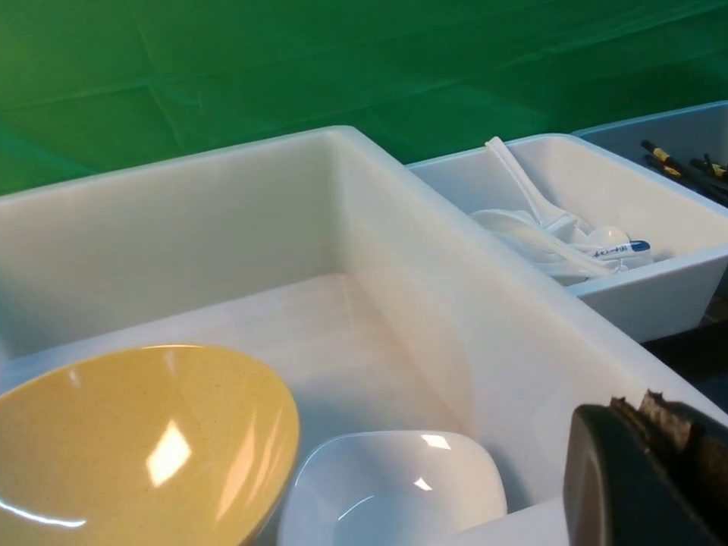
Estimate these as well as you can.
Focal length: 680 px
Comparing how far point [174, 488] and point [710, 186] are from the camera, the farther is point [710, 186].
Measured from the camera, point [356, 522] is 420 mm away.
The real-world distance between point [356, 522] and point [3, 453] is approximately 220 mm.
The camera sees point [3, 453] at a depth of 422 mm.
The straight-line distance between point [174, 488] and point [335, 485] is 103 mm.
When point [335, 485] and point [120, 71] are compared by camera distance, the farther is point [120, 71].
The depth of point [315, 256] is 689 mm.
